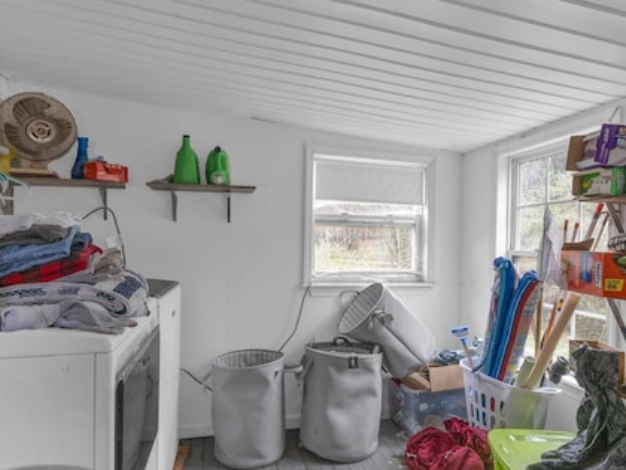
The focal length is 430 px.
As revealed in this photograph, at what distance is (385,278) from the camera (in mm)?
3069

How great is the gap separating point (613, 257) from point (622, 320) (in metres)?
0.55

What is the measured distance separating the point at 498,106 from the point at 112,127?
7.12 feet

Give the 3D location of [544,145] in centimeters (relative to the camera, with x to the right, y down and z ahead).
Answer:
(134, -51, 243)

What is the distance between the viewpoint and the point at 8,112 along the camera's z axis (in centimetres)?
225

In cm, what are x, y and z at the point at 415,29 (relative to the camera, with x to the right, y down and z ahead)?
(35, -70, 146)

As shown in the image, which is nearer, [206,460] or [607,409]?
[607,409]

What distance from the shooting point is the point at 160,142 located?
264 cm

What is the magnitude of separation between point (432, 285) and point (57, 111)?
258 cm

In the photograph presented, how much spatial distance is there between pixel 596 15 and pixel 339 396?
6.68 feet

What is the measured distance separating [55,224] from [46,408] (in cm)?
50

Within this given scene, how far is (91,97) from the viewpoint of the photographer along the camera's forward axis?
256cm

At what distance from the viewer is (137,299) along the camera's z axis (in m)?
1.26

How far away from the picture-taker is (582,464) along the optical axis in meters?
1.45

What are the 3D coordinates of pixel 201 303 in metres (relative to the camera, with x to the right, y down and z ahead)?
(-0.69, 0.43, 2.70)

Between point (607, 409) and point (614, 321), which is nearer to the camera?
point (607, 409)

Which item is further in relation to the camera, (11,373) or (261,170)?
(261,170)

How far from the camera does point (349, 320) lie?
2775 millimetres

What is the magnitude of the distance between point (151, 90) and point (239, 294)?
131cm

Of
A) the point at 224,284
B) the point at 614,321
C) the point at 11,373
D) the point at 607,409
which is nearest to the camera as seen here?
the point at 11,373

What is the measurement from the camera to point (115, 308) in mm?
1156

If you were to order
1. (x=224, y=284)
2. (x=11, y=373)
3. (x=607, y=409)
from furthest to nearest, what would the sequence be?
(x=224, y=284) > (x=607, y=409) > (x=11, y=373)

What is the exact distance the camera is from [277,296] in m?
2.81
